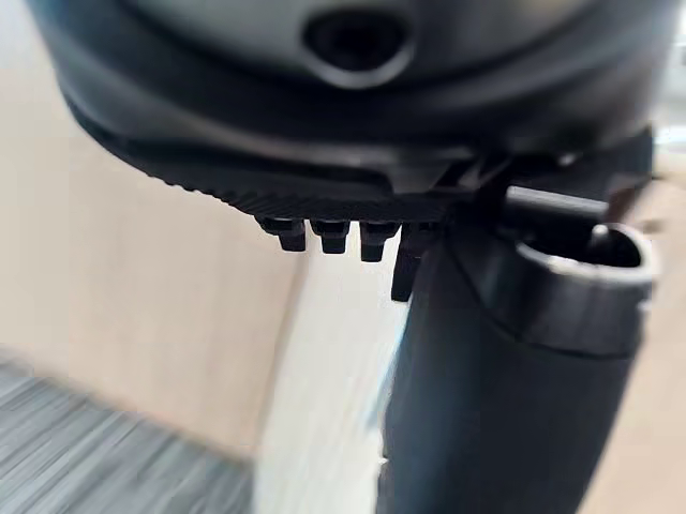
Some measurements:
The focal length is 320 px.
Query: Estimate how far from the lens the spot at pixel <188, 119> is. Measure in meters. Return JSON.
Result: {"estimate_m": 0.049}
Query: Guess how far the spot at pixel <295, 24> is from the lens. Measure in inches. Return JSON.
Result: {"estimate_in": 1.6}
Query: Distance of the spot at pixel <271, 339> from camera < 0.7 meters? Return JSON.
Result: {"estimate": false}
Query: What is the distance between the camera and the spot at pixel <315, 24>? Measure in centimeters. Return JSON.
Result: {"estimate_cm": 4.2}
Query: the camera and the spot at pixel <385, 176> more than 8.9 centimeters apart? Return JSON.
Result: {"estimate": false}
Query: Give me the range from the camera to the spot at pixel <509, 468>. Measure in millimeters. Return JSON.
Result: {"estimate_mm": 54}
